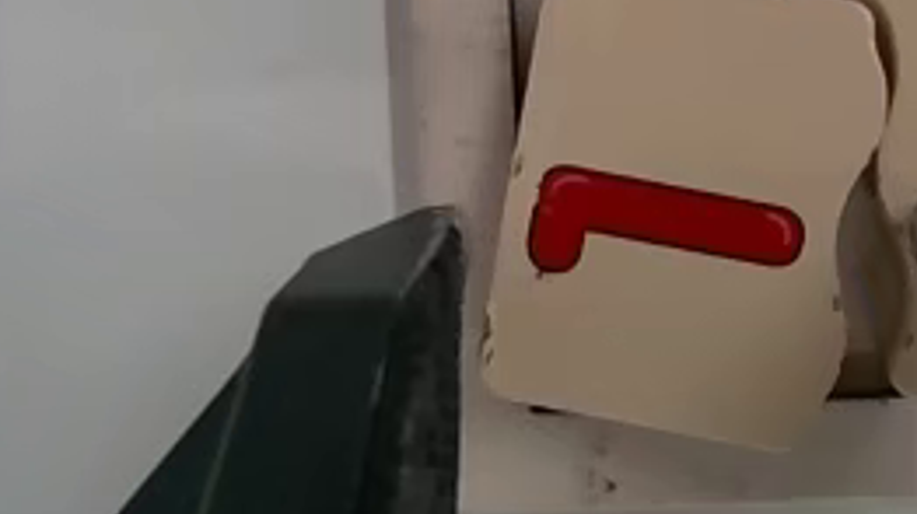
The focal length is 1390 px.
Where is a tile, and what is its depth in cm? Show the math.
Location: (701, 113)
Edge pixels: (511, 173), (839, 230)
Size in pixels = √((839 − 511)² + (230 − 173)²) = 333 px
True size ≈ 2.6 cm
Depth = focal length × true size / size in pixels = 1390 × 2.6 / 333 = 10.9 cm
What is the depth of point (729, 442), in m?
0.107
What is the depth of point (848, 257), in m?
0.109
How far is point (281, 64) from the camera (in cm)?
11.5
